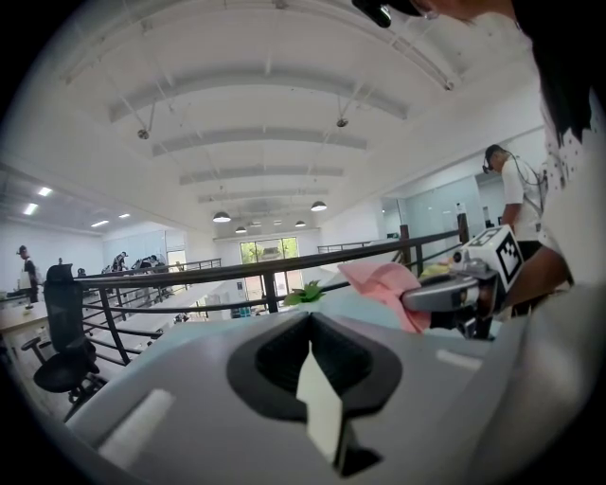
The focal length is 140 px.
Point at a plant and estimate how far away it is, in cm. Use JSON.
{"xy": [310, 294], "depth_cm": 58.1}
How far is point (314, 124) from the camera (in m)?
2.865
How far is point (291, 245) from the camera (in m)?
6.586
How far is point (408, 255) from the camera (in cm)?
310.9
